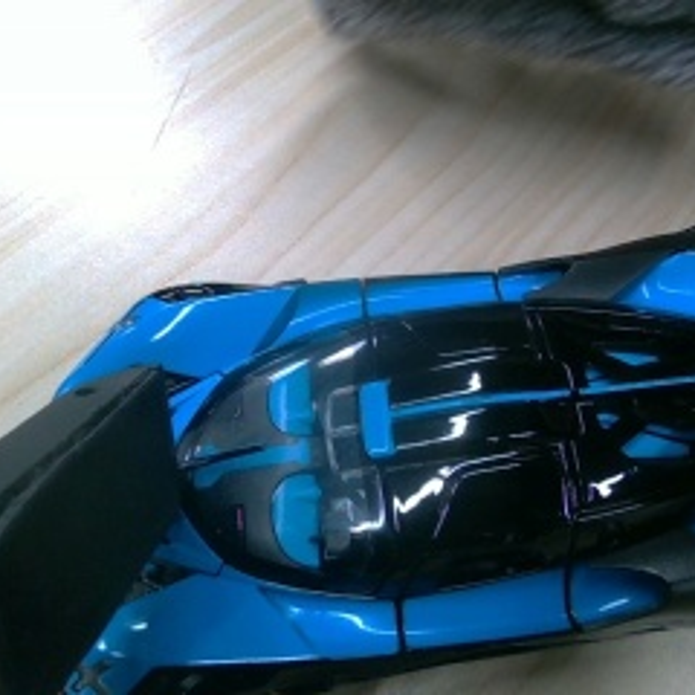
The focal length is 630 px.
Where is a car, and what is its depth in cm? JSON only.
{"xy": [482, 444], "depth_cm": 8.7}
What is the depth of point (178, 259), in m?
0.143
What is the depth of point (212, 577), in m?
0.089
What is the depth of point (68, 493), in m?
0.064
